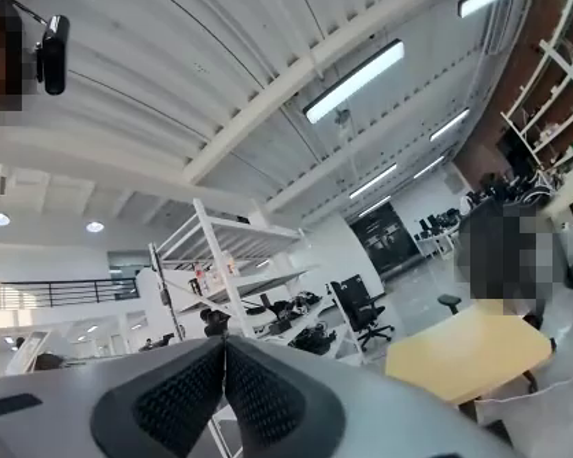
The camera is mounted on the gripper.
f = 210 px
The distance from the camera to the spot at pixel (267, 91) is 5.6 ft.
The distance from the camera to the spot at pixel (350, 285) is 18.6 ft.
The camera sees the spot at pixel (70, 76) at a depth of 2.2 ft.
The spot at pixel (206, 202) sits 8.0 ft from the camera.
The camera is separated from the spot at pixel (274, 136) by 7.8 ft.
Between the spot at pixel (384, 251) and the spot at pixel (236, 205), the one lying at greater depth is the spot at pixel (384, 251).
